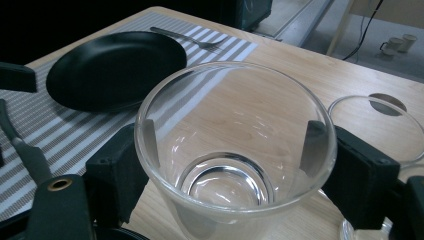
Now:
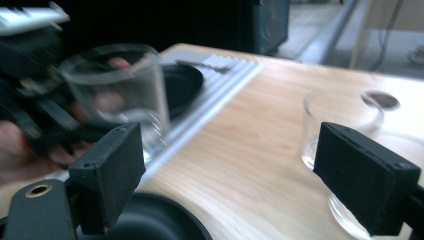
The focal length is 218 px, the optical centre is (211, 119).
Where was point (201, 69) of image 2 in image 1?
[182, 42]
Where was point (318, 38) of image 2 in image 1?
[299, 16]
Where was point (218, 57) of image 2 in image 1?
[203, 29]
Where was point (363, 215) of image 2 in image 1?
on the gripper
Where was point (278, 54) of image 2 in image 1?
[258, 29]
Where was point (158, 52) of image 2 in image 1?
[131, 14]
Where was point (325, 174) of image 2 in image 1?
on the gripper
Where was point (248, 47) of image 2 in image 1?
[230, 19]
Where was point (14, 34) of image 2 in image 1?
out of view
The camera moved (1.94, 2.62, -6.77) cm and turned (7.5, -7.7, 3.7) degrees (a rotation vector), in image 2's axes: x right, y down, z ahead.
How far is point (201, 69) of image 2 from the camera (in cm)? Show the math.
Same point in image 1: (182, 42)
Lens distortion: small
With the camera's turn undone = (182, 42) rotated by (-7.5, 7.7, -3.7) degrees = (208, 74)
Shift in x = 208 − 201 = 7 px, too small to triangulate
Estimated depth ≈ 53.5 cm
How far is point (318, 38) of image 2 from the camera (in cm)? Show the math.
Same point in image 1: (299, 16)
Lens distortion: small
With the camera's turn undone = (299, 16) rotated by (-7.5, 7.7, -3.7) degrees = (323, 38)
Shift in x = 323 − 318 = 5 px, too small to triangulate
Estimated depth ≈ 207.3 cm
